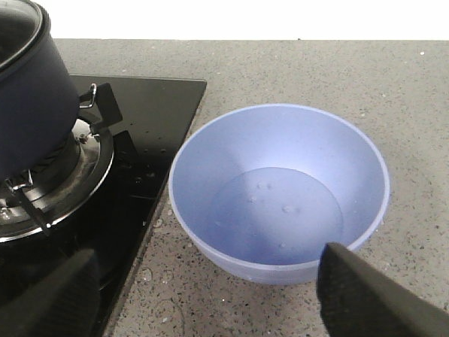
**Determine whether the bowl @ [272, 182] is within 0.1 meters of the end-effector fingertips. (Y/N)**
N

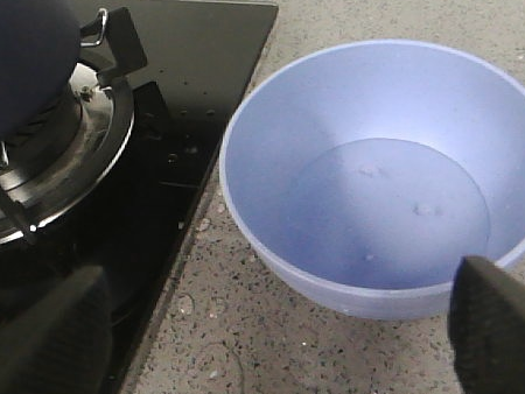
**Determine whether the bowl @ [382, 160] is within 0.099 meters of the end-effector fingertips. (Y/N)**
N

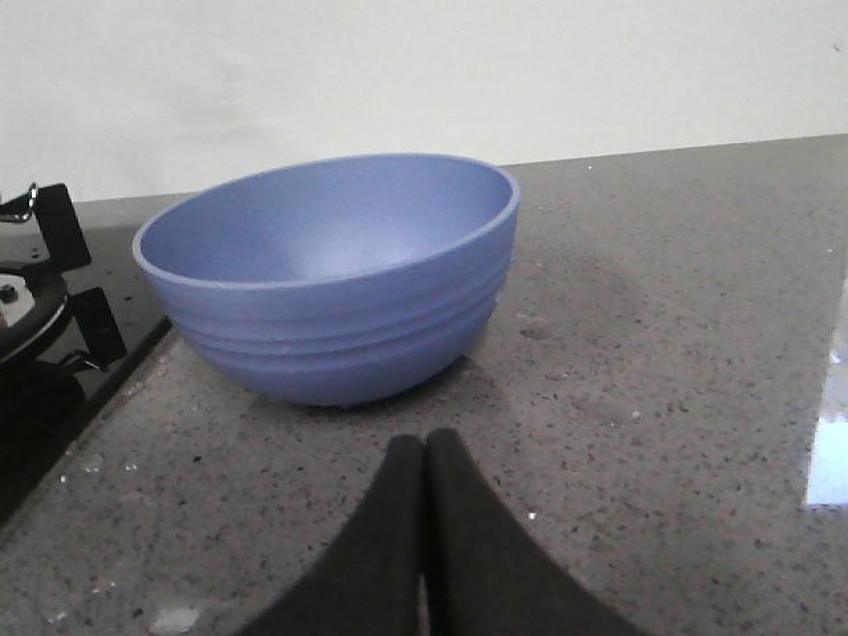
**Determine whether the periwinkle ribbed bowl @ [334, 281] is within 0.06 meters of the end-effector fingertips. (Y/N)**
N

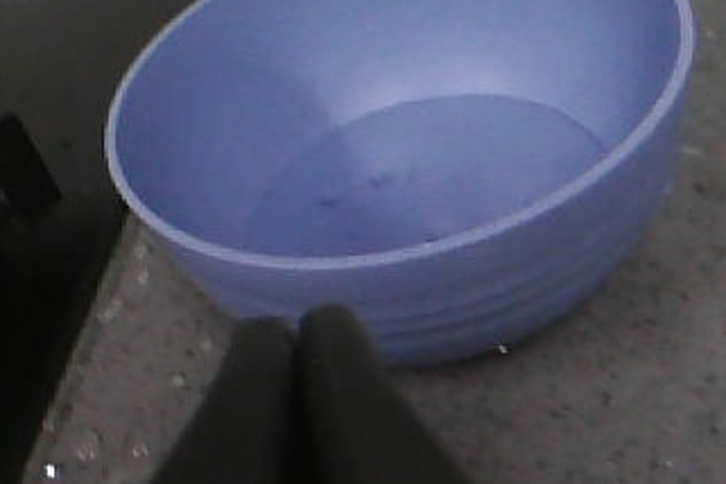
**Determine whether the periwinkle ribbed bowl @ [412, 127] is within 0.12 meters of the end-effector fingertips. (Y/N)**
N

